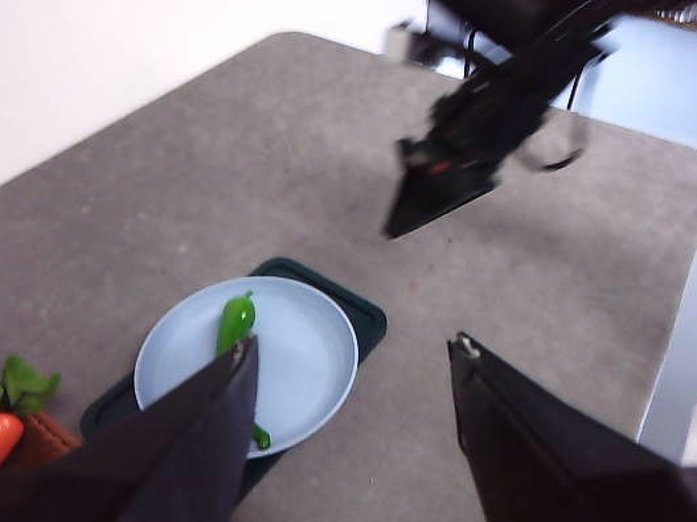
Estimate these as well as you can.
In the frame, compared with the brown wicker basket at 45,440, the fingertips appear higher.
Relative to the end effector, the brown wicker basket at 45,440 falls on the left.
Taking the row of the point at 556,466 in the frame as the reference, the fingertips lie above it.
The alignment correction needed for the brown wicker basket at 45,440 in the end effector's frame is 24 centimeters to the left and 24 centimeters down.
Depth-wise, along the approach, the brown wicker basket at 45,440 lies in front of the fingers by 26 centimeters.
